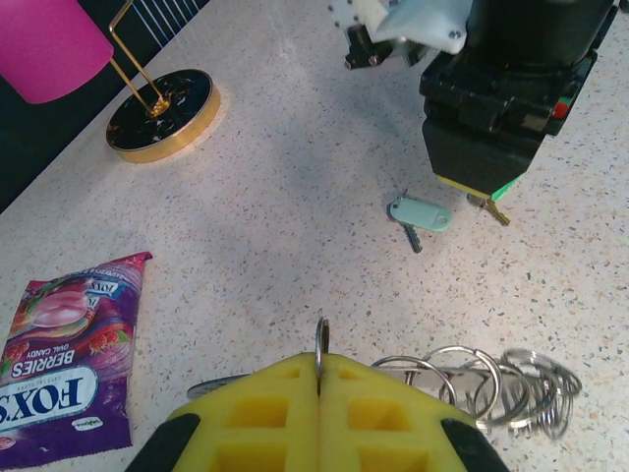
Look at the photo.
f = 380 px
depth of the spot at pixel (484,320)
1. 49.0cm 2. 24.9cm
2
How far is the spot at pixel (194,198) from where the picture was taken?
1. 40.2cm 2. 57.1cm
1
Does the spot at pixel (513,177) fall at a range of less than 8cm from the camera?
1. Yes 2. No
2
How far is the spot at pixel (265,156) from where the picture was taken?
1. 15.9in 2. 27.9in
1
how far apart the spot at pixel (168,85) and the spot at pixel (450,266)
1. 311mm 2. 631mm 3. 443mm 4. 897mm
3
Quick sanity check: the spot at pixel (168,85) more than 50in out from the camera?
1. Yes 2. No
2
